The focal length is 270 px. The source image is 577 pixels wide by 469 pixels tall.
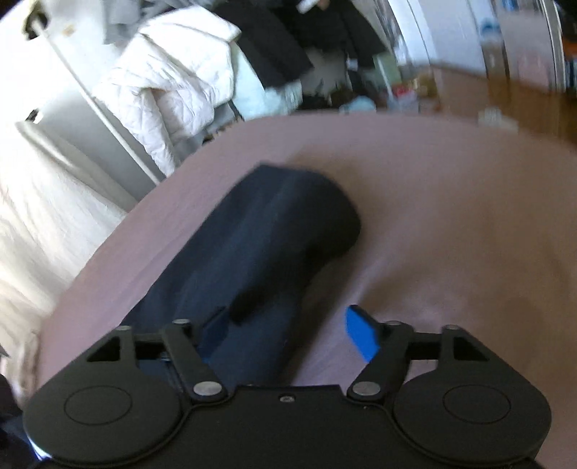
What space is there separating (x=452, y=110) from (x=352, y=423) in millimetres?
1780

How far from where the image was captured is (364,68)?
1.257 metres

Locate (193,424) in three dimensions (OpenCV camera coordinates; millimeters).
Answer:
(-20, 36, 45)

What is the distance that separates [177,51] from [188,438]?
98.9 centimetres

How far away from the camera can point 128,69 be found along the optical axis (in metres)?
0.602

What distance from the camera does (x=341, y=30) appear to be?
94.6 cm

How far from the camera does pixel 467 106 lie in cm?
123.5

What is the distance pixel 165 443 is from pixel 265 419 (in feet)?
0.072

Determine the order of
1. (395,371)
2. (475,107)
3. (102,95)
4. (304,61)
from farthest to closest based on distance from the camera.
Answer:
(475,107)
(304,61)
(102,95)
(395,371)

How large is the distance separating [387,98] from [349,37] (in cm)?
50.3

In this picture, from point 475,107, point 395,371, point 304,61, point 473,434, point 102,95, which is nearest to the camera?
point 473,434

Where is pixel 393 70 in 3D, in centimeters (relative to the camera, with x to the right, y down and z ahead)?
(70.5, -125.5, 146.4)

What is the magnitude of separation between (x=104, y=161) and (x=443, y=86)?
7.172 feet

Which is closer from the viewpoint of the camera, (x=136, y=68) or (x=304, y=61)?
(x=136, y=68)

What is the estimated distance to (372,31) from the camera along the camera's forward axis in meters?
1.001

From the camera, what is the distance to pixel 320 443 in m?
0.042

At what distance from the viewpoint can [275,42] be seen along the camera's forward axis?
2.532ft

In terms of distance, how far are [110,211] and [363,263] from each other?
2.751 feet

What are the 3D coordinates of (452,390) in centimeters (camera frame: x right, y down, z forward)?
(4.0, 3.4, 5.2)

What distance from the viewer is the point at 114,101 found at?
62.3 cm

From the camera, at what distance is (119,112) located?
648 mm

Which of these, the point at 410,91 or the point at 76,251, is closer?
the point at 76,251
